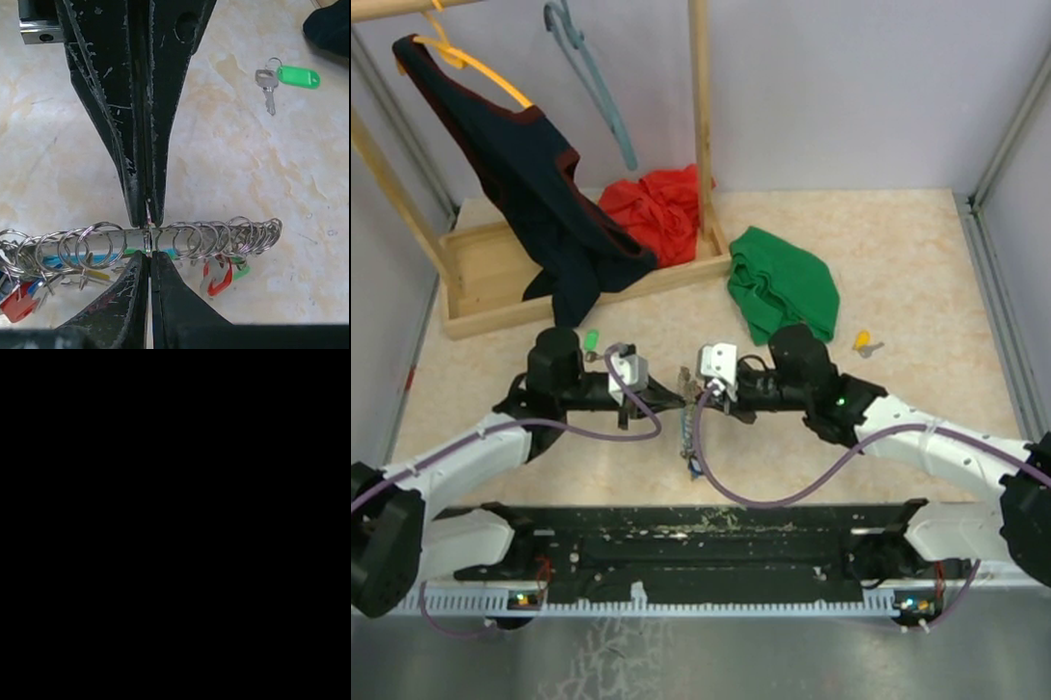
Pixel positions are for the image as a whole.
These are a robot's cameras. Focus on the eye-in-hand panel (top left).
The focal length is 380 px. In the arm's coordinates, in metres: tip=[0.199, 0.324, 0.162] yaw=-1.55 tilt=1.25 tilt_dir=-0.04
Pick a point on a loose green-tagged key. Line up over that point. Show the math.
Loose green-tagged key: pixel (290, 75)
Spot straight below the gripper: (116, 305)
Offset right in the picture ≈ 0.168 m
Offset up in the picture ≈ 0.236 m
Picture right, in the arm's axes = (cos(yaw), sin(yaw)) = (cos(-1.55), sin(-1.55)) = (0.021, -1.000)
Picture up, in the arm's axes = (-sin(yaw), cos(yaw)) = (1.000, 0.021)
Move = offset right × picture right + offset up × picture up = 0.168 × (0.021, -1.000) + 0.236 × (1.000, 0.021) = (0.240, -0.163) m
Target = tip + move = (0.199, 0.324) + (0.240, -0.163) = (0.439, 0.161) m
Length of the move = √(0.240² + (-0.163)²) = 0.290 m
Lined up before the move (within 0.02 m)? 0.290 ≥ 0.02, so no
